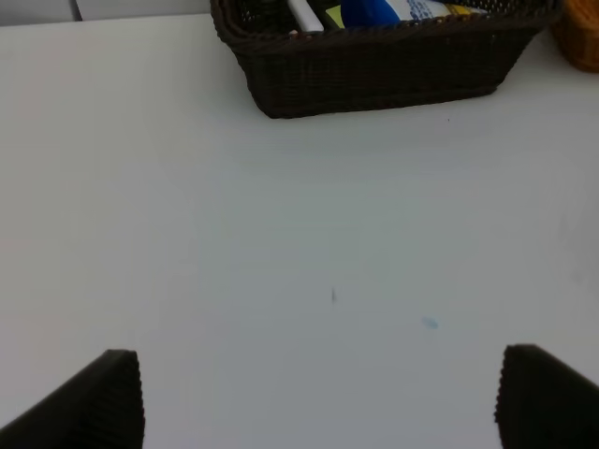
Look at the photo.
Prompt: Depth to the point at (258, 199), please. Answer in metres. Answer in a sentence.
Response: The point at (258, 199) is at a depth of 0.488 m.

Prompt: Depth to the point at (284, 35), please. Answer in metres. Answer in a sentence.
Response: The point at (284, 35) is at a depth of 0.458 m.

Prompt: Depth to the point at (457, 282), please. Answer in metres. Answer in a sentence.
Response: The point at (457, 282) is at a depth of 0.441 m.

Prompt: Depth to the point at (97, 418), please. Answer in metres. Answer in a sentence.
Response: The point at (97, 418) is at a depth of 0.100 m.

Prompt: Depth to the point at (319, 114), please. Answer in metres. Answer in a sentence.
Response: The point at (319, 114) is at a depth of 0.549 m.

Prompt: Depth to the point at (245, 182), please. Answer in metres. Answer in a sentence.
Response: The point at (245, 182) is at a depth of 0.499 m.

